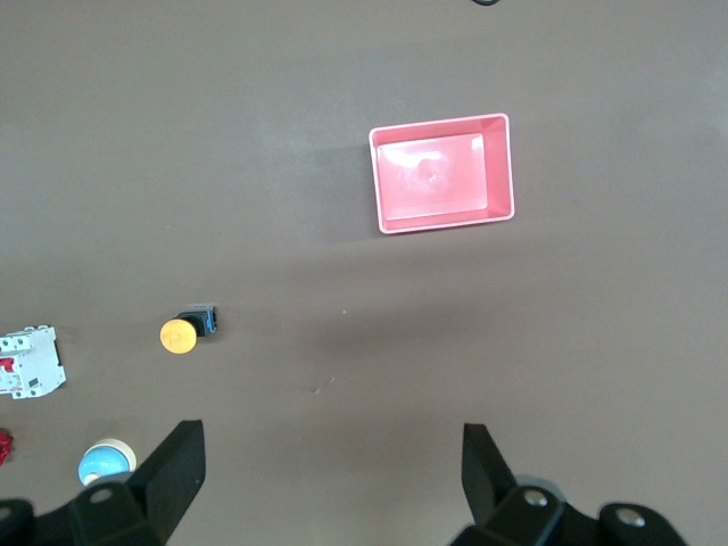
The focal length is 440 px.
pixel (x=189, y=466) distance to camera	13.7 cm.
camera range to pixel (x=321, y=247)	53.7 cm.
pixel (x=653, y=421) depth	58.4 cm.
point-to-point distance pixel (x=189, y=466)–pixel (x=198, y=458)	1.0 cm.
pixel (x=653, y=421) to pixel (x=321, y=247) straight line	49.8 cm.
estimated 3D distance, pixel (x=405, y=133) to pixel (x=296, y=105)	13.4 cm.
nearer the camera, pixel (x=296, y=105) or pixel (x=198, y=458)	Pixel (x=198, y=458).
